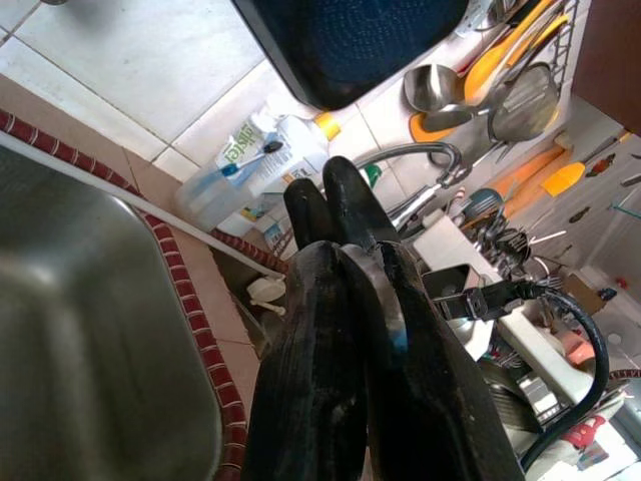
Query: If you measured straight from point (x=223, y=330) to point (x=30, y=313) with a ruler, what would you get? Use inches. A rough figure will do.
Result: 8 inches
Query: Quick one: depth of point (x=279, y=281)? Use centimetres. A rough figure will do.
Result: 71 centimetres
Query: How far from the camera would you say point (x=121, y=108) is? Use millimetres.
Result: 439 millimetres
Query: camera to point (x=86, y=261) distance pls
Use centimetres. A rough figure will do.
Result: 42 centimetres
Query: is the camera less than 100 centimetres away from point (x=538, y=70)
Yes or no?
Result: Yes
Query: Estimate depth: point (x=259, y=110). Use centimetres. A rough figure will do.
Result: 44 centimetres
